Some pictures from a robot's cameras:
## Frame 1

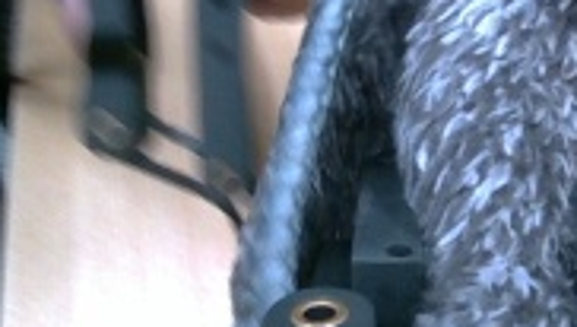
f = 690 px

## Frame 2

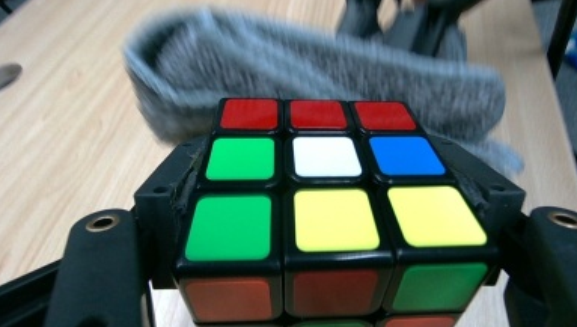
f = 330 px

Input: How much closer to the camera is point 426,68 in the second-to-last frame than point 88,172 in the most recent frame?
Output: 6.7 inches
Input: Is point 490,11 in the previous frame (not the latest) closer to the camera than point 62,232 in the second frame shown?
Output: Yes
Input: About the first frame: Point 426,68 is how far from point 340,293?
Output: 1.2 inches
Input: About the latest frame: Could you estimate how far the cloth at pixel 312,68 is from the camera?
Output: 4.3 inches
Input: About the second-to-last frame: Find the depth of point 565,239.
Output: 2.9 inches
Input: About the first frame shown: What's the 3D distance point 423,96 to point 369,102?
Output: 0.5 inches
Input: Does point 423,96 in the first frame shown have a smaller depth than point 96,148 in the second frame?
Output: Yes
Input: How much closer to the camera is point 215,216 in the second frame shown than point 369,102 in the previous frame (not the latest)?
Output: 1.2 inches
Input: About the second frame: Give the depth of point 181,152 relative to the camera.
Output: 3.7 inches
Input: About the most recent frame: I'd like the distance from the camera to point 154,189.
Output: 3.0 inches
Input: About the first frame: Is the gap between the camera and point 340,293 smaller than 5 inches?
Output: Yes
